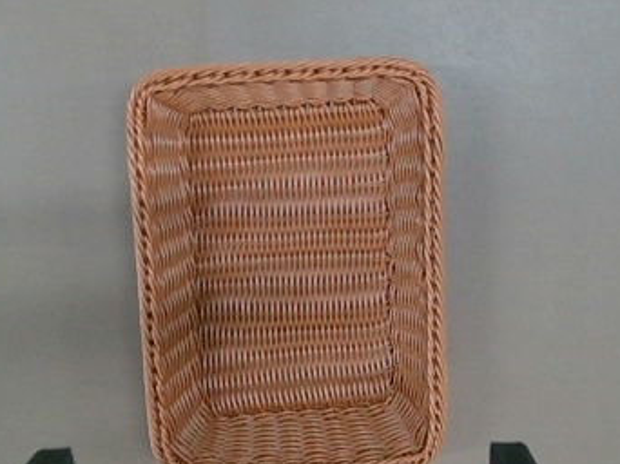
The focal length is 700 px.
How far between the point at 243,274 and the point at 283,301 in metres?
0.043

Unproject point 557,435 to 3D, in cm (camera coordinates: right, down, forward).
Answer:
(22.7, 18.6, 64.2)

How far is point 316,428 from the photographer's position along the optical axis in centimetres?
63.6

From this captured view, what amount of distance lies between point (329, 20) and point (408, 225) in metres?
0.185

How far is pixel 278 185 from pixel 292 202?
19 millimetres

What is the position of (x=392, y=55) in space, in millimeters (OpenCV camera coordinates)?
(70, -151, 589)

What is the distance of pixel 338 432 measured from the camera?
63.0 cm

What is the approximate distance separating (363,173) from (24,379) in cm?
36.2

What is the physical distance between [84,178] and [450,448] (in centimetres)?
41.0

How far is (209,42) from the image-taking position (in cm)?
59.3

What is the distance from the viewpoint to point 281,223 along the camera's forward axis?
617 mm

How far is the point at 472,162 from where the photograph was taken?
1.974 ft

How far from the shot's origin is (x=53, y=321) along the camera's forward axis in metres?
0.642

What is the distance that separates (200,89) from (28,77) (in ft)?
0.524

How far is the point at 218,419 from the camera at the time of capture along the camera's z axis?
0.652 meters

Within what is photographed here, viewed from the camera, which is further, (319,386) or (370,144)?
(319,386)

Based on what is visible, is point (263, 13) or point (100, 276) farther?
point (100, 276)

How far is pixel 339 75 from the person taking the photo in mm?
549

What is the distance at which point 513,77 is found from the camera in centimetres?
58.8

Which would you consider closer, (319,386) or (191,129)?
(191,129)

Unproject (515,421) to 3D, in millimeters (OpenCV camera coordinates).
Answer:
(188, 172, 641)
